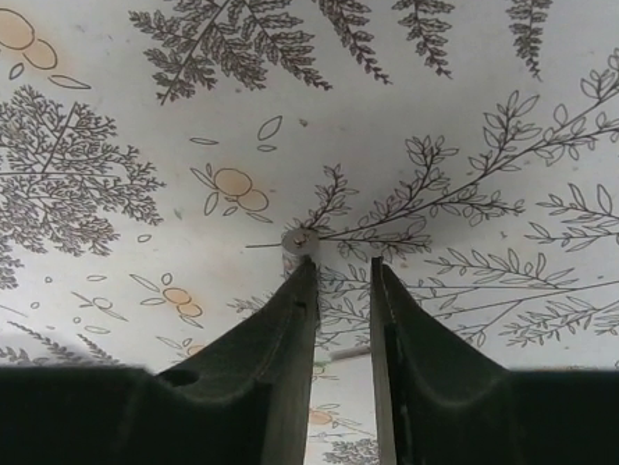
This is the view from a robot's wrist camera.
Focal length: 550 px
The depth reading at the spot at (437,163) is 12.7 cm.
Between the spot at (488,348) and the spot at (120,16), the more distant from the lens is the spot at (488,348).
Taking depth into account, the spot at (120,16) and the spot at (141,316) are 11.8 cm apart.
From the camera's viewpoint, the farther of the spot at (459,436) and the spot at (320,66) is the spot at (320,66).
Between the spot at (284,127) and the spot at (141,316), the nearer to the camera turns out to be the spot at (284,127).
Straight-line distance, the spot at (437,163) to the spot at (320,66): 3.6 cm.
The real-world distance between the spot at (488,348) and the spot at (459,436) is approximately 14.2 cm.
